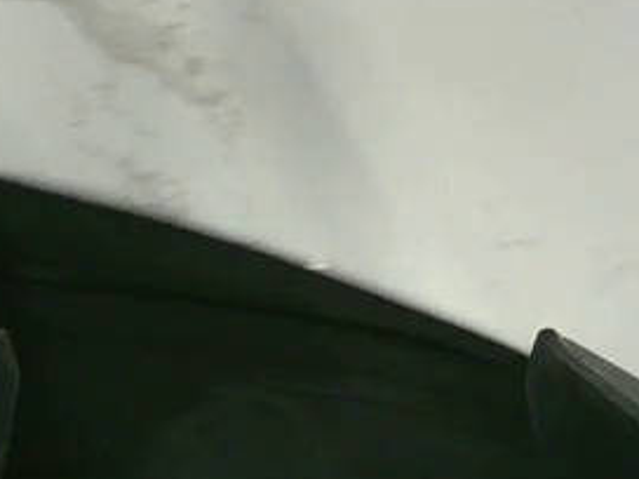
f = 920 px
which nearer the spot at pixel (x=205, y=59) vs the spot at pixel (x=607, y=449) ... spot at pixel (x=607, y=449)
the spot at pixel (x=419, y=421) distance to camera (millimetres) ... 228
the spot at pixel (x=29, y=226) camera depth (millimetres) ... 210
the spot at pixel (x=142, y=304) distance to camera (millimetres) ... 214
